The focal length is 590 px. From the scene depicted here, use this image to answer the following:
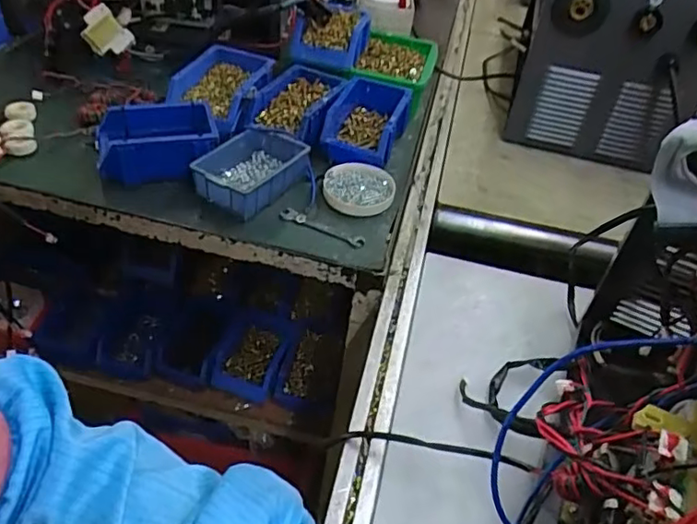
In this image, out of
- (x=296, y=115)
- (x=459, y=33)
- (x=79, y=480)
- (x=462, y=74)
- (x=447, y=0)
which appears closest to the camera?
(x=79, y=480)

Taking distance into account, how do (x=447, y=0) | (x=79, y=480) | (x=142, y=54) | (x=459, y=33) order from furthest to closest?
(x=447, y=0) → (x=459, y=33) → (x=142, y=54) → (x=79, y=480)

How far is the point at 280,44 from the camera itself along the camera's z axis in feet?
3.562

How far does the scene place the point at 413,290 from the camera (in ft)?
2.533

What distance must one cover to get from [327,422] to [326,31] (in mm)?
690

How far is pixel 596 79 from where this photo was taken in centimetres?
93.7

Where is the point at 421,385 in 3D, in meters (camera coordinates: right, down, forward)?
(0.082, 0.137, 0.653)

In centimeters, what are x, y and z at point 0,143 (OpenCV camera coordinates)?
(-49.4, -16.8, 83.1)

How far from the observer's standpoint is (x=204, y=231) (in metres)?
0.772

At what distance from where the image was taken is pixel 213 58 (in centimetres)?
100.6

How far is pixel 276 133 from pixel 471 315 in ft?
1.305

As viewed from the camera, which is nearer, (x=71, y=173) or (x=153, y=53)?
(x=71, y=173)

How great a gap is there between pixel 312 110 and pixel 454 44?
0.628m

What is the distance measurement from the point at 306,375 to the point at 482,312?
42.2 centimetres

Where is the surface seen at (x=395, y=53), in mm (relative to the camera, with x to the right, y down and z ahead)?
(91, -398, 1116)

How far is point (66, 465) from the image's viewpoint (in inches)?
10.73

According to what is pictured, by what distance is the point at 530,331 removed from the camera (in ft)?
2.307

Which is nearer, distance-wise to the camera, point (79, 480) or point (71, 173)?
point (79, 480)

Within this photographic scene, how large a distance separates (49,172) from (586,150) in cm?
85.3

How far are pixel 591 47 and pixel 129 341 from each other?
937mm

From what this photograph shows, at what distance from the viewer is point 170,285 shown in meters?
1.187

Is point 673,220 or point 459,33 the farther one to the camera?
point 459,33

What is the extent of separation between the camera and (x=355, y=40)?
3.433ft
